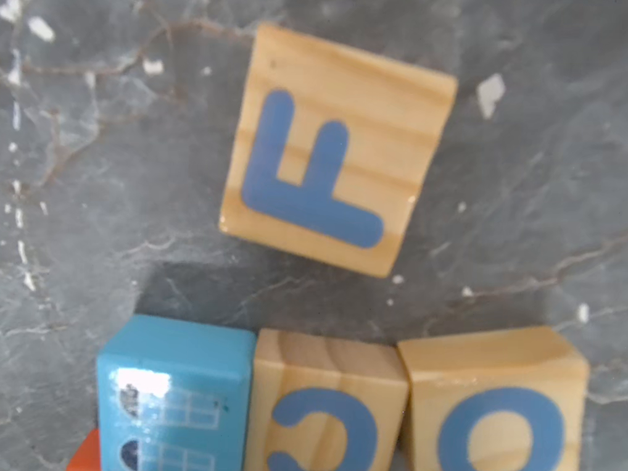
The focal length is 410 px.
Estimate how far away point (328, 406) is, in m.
0.080
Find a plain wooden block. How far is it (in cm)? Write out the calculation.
Location: (498, 386)
Endpoints: (407, 421), (583, 411)
Apparent span = sqrt((583 - 407)^2 + (421 - 411)^2) = 176 px
Physical span: about 3.1 cm
Distance from the camera = focal length * physical span / apparent span = 410 * 3.1 / 176 = 7.2 cm
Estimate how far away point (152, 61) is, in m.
0.075
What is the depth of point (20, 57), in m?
0.077
